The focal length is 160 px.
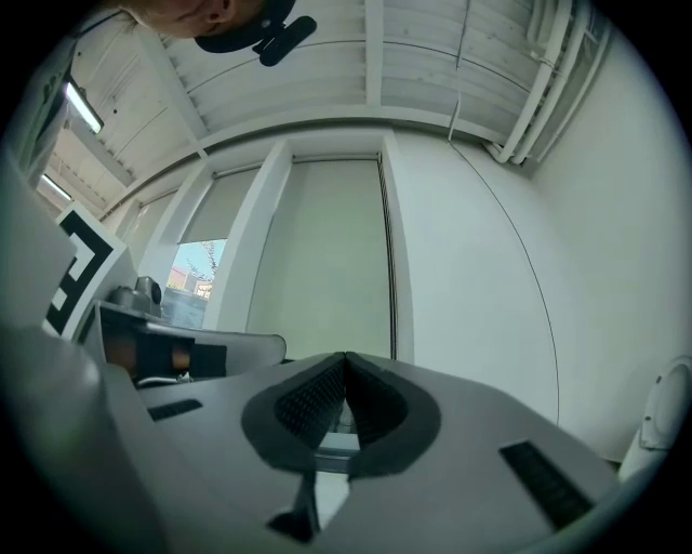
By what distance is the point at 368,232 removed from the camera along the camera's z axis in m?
0.888

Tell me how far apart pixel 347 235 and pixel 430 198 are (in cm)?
47.7

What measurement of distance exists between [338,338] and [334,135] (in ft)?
4.490

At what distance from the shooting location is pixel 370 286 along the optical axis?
30.67 inches

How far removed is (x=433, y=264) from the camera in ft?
1.945

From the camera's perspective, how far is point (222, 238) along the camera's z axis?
970 millimetres

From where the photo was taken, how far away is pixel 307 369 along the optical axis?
0.077 meters

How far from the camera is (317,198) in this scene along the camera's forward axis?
100.4cm

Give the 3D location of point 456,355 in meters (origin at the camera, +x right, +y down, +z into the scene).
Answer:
(0.382, 0.277, 0.469)

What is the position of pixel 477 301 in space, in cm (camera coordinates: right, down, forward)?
(50.6, 10.1, 52.9)

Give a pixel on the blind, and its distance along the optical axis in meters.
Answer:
(324, 259), 0.843 meters

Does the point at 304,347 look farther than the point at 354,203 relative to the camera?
No

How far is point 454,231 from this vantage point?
64.6cm

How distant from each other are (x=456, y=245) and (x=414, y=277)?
0.267 meters

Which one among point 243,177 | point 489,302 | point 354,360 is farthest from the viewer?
point 243,177

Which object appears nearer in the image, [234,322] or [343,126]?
[234,322]

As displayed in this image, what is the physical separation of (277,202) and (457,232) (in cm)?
108.1

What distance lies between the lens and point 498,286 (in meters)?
0.542
